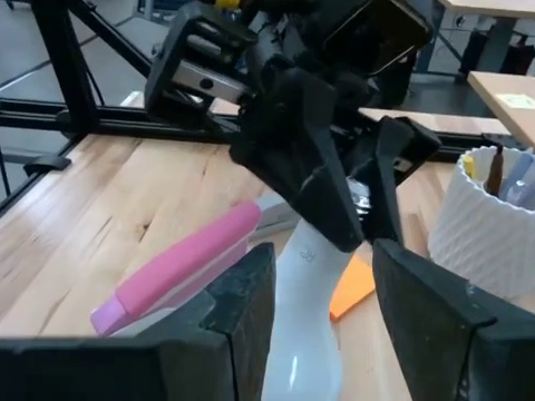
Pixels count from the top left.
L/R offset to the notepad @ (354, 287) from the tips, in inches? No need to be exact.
Right: 2 in.
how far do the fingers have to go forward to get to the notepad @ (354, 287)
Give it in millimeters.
Approx. 236 mm.
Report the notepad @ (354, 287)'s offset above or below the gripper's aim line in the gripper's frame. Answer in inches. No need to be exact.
Down: 7 in.
